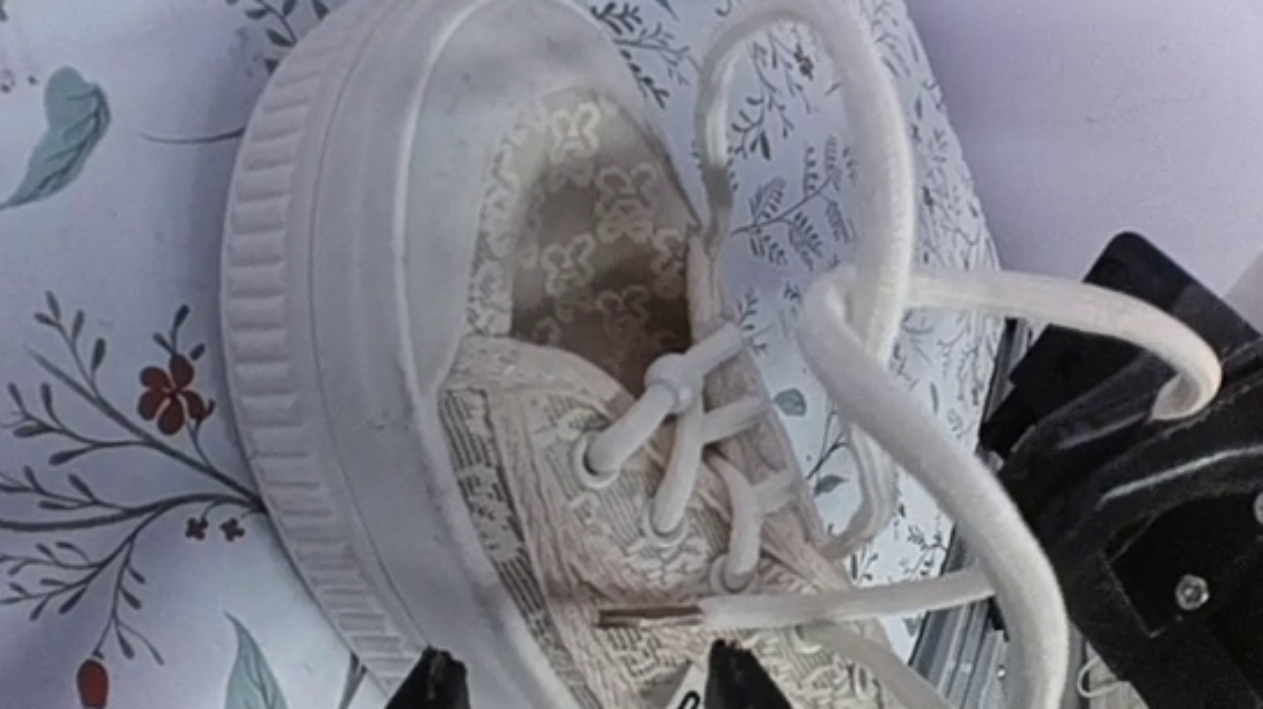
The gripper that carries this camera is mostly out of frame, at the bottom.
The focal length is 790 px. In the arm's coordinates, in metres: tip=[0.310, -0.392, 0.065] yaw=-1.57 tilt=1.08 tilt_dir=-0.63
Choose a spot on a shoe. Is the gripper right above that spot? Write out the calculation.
Shoe: pixel (388, 320)
Spot straight below the gripper: (589, 683)
Gap right in the image ≈ -0.023 m
Gap up in the image ≈ 0.048 m
Image right, in the arm's axes = (cos(yaw), sin(yaw)) = (cos(-1.57), sin(-1.57)) = (0.001, -1.000)
Image up, in the arm's axes = (-sin(yaw), cos(yaw)) = (1.000, 0.001)
Move = gap right * image right + gap up * image up = -0.023 * (0.001, -1.000) + 0.048 * (1.000, 0.001) = (0.048, 0.023) m
Goal = tip + move = (0.310, -0.392) + (0.048, 0.023) = (0.358, -0.369) m
Length of the move = sqrt(0.048^2 + 0.023^2) = 0.053 m
Lined up (within 0.02 m)? 0.053 >= 0.02, so no
